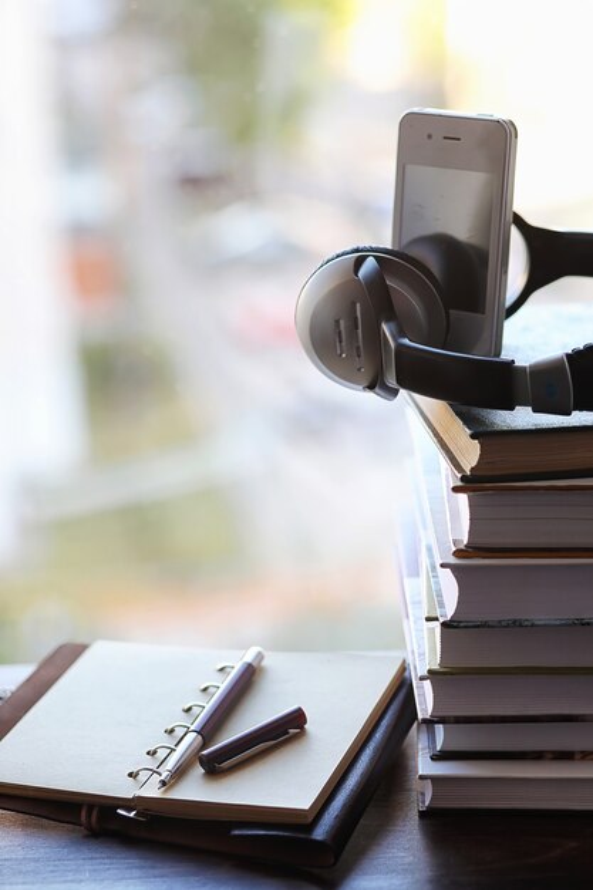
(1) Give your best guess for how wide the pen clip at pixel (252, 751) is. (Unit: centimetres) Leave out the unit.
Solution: 0.4
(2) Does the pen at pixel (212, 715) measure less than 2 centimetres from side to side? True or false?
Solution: True
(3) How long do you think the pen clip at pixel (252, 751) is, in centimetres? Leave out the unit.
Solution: 4.5
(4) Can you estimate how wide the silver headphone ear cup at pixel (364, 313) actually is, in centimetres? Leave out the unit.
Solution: 6.8
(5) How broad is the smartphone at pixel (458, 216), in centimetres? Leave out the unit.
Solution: 5.6
